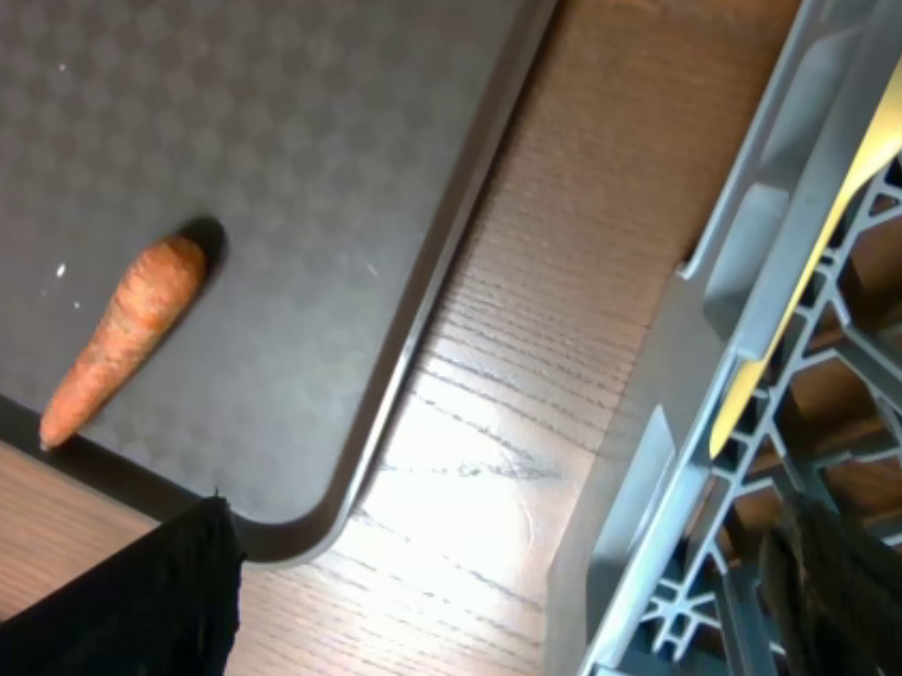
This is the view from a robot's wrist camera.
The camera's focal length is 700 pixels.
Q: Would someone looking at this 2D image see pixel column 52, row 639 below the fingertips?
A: Yep
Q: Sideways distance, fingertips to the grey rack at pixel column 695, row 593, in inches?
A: Right by 3 in
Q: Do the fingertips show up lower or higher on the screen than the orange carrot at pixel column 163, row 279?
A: Lower
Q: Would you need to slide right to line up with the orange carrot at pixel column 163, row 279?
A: Nope
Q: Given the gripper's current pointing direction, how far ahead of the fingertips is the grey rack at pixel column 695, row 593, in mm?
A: About 127 mm
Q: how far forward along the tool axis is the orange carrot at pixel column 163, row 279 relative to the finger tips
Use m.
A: About 0.18 m
